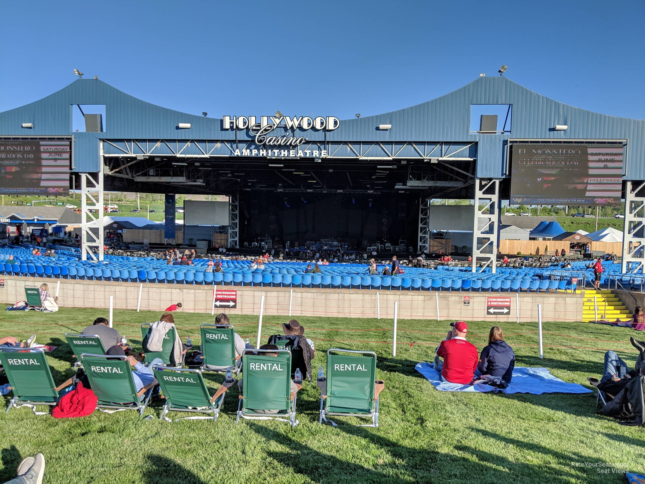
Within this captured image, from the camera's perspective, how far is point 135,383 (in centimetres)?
556

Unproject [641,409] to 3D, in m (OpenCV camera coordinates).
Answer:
(4.07, 2.14, 5.39)

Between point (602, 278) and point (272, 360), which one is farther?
point (602, 278)

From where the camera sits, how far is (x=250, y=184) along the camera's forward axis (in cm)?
4541

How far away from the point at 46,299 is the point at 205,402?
36.9 ft

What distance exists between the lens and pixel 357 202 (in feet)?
155

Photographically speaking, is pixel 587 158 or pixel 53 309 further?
pixel 587 158

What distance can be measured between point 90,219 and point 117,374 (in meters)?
77.6

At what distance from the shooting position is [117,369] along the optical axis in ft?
17.3

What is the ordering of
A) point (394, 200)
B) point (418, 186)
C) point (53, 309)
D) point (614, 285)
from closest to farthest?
point (53, 309) < point (614, 285) < point (418, 186) < point (394, 200)

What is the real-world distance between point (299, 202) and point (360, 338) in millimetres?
37823

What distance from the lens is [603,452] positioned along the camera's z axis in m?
4.71

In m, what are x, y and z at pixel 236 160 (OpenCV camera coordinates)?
(-5.89, -5.60, 28.89)

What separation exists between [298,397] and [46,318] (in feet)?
32.2

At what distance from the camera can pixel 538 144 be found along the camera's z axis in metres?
23.0

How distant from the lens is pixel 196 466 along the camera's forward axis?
167 inches

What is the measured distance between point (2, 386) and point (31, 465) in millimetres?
3072

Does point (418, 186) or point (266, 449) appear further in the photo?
point (418, 186)

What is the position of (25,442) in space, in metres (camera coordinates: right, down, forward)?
(-3.23, 2.18, 4.59)

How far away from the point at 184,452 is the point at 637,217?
28178mm

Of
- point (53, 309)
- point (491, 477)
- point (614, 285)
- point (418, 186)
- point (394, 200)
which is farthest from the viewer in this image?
point (394, 200)

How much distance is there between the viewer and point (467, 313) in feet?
54.2

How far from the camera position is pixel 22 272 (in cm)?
1927
